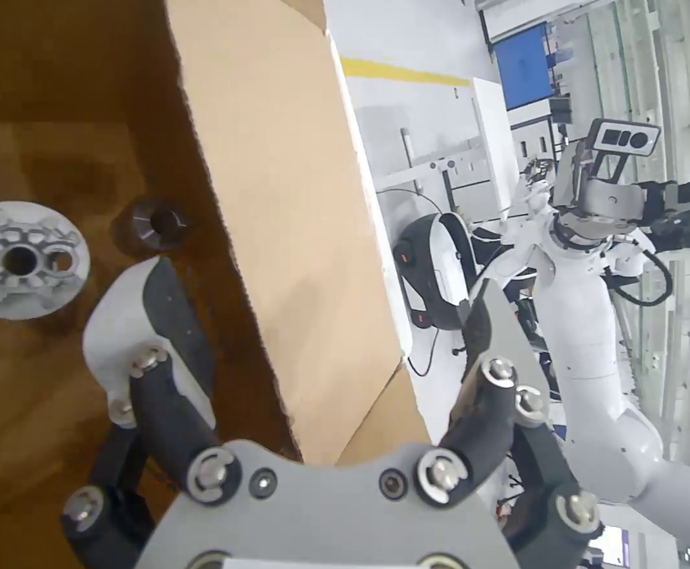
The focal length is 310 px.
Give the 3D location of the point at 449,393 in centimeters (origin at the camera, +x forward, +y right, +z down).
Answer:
(258.1, 84.4, 88.2)

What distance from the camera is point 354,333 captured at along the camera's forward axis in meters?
0.184

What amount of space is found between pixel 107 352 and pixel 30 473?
190mm

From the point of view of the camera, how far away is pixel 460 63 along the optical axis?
3.579 metres

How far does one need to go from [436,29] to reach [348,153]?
390.7cm

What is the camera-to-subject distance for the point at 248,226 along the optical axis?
12.4 centimetres

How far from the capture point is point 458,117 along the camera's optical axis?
10.954ft

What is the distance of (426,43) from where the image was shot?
107.84 inches

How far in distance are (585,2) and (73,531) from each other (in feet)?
21.059

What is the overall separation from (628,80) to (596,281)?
20.359 feet

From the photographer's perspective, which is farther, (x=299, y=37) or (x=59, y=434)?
(x=59, y=434)

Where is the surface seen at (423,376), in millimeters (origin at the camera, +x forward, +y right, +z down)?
(2192, 538, 635)

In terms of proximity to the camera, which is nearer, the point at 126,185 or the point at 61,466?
the point at 61,466

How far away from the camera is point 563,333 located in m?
0.448

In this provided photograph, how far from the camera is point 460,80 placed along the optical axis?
3523 mm

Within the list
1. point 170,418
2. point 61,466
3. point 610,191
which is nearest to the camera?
point 170,418

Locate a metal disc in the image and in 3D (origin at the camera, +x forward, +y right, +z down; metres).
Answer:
(14,257), at (0.136, -0.164, -0.013)

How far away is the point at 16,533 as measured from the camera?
0.150m
